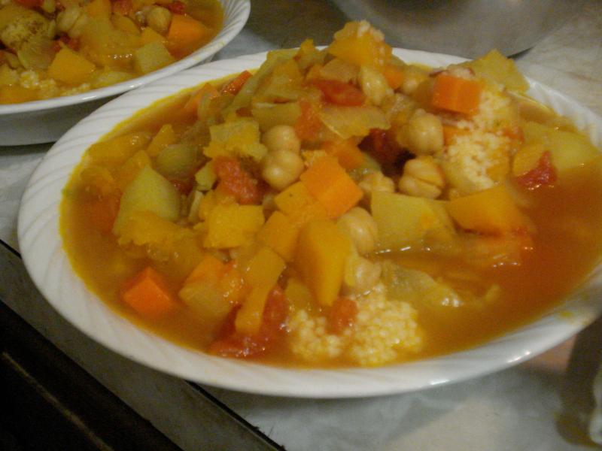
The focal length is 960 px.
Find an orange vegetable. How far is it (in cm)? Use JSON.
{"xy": [331, 186], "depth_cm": 27.7}
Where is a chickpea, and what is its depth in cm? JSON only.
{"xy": [360, 229], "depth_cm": 27.3}
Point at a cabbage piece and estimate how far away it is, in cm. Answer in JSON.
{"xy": [353, 119], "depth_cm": 28.8}
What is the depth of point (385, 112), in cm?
30.0
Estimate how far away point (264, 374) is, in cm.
23.7
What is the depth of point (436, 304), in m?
0.265
